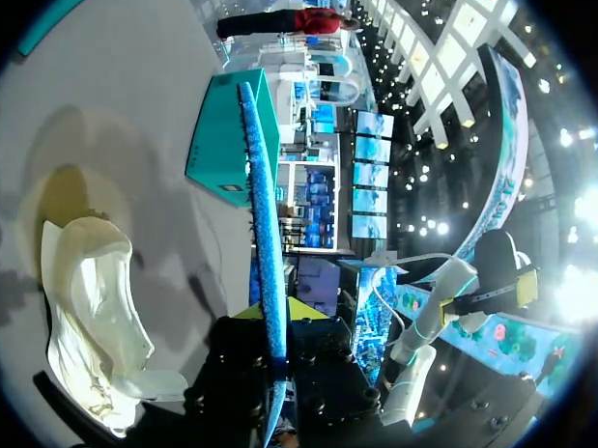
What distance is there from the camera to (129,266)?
0.227m

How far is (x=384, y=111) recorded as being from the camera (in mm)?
6557

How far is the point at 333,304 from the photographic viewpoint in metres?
2.413

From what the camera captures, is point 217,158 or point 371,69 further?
point 371,69

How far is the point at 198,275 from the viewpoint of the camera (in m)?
0.456

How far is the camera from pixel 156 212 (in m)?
0.293

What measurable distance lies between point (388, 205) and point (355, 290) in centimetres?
504.1

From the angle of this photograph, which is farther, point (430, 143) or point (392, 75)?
point (392, 75)

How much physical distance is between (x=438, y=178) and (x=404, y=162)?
6.465 feet

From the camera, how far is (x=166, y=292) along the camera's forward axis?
31.9 centimetres

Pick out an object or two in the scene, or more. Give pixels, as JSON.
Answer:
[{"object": "insole", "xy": [263, 206]}, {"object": "shoe", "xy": [89, 322]}]

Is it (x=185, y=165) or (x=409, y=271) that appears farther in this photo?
(x=409, y=271)

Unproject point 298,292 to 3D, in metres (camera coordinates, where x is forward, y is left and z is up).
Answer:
(2.472, 0.008, -0.854)

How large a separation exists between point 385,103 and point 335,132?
264.4cm

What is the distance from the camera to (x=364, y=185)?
22.350 ft

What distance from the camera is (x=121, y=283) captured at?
0.450 ft

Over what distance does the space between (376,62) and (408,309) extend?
9.138 meters

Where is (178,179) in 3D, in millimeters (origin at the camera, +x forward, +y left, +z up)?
(354, 243, 91)
